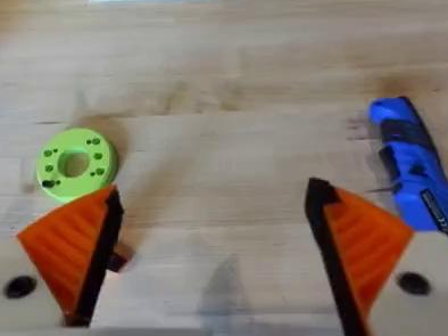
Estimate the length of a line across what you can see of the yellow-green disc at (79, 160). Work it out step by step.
Actual size: about 9.2 cm
Opposite edges: (37, 179), (111, 147)
Size in the image = sqrt((111 - 37)^2 + (179 - 147)^2) = 81 px
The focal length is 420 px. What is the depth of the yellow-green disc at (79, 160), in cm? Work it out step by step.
Depth = focal length * actual size / size in the image = 420 * 9.2 / 81 = 47.7 cm
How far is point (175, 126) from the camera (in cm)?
50.3
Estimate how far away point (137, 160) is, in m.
0.49
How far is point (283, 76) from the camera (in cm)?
51.1
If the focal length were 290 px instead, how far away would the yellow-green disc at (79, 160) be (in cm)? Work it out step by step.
Depth = focal length * actual size / size in the image = 290 * 9.2 / 81 = 32.9 cm
